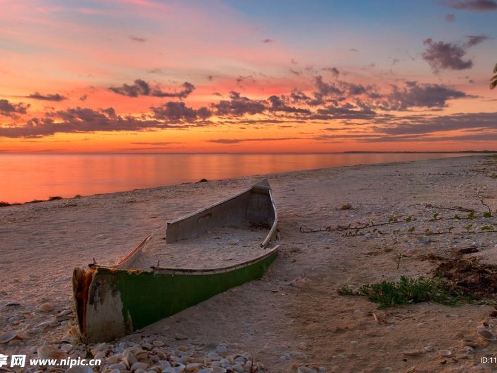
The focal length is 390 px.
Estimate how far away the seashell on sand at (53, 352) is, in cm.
319.7
